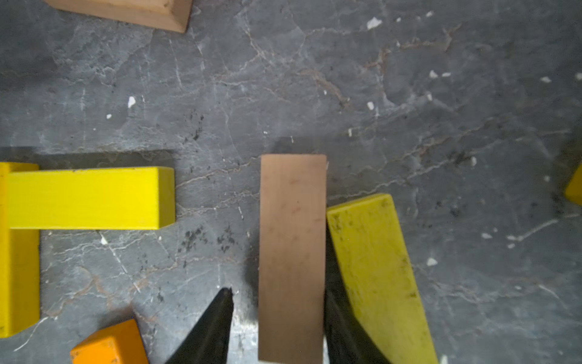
From where the picture was taken, the surface at (x=95, y=53) is about 0.12m away.
The surface at (x=95, y=53) lies at a distance from the surface at (x=370, y=296) of about 0.19m.
The distance between the lens and the surface at (x=158, y=32) is 0.12m.
Measured in 3D, the distance from the surface at (x=308, y=24) to the surface at (x=158, y=32) is 0.08m.
The distance from the camera to the surface at (x=370, y=296) is 0.09m.
The actual distance between the surface at (x=355, y=44) and the surface at (x=402, y=262) is close to 0.10m.
The depth of the surface at (x=308, y=24) is 0.11m.
